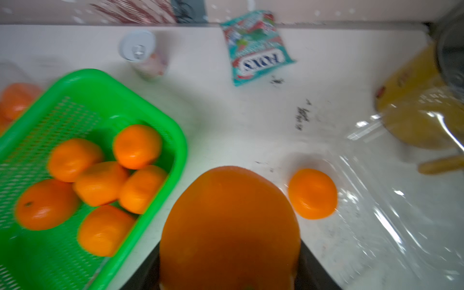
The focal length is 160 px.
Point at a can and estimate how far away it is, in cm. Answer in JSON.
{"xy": [139, 50], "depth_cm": 32.5}
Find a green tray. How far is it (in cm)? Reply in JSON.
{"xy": [87, 107], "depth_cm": 30.9}
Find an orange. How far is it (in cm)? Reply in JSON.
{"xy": [105, 228], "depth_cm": 22.8}
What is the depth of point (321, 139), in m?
0.32
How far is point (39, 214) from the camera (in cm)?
25.0
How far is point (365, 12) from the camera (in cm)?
39.0
